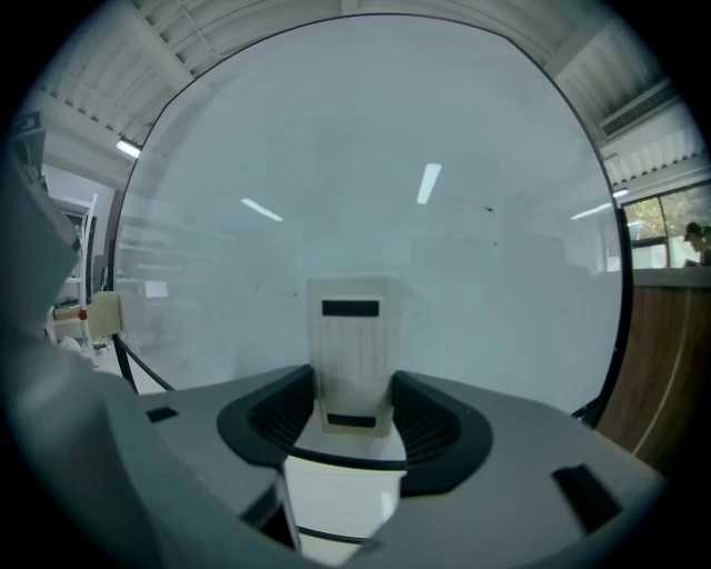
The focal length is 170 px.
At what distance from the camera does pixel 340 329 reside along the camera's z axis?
86mm

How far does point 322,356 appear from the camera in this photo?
0.089 meters

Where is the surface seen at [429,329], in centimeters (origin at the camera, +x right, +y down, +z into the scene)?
(6.5, 4.1, 13.1)

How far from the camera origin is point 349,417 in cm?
9.0

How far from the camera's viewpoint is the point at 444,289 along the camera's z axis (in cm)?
13.0

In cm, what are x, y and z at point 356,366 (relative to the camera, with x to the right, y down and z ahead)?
(0.2, 4.7, 8.7)

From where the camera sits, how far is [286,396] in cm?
6.5

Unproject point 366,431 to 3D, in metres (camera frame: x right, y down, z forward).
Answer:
(0.009, 0.100, 0.089)

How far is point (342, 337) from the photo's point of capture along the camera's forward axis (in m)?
0.086

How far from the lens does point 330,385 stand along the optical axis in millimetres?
89

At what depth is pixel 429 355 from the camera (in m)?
0.130

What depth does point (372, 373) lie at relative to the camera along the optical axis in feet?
0.281
